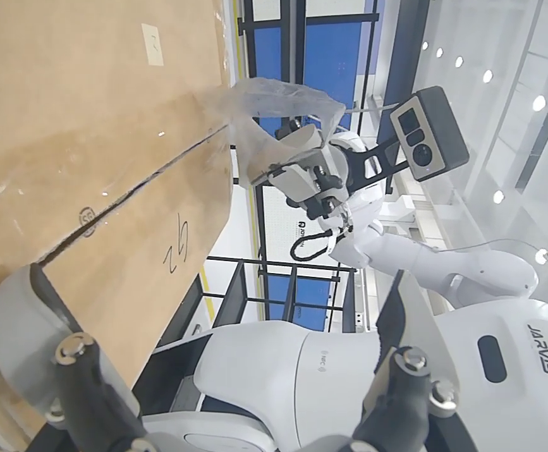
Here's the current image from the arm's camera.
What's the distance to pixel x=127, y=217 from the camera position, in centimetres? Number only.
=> 15.8
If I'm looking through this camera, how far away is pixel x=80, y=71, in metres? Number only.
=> 0.120
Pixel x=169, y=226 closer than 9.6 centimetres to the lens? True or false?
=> false
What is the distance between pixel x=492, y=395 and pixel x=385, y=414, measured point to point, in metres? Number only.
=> 0.389
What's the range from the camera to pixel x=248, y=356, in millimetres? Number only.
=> 504
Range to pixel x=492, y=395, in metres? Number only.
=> 0.339
